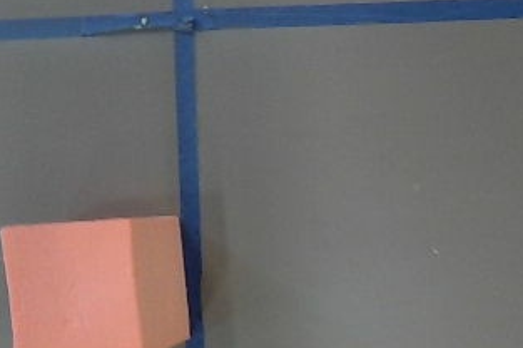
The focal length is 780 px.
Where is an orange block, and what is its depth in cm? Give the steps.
Position in the image: (96, 286)
Edges: (10, 298), (185, 286)
Apparent size = sqrt((185 - 10)^2 + (298 - 286)^2) = 175 px
Physical size ≈ 7.9 cm
Distance from the camera = focal length * physical size / apparent size = 780 * 7.9 / 175 = 35.2 cm
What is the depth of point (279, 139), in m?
0.381
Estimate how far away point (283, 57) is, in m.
0.376
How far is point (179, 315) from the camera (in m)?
0.377
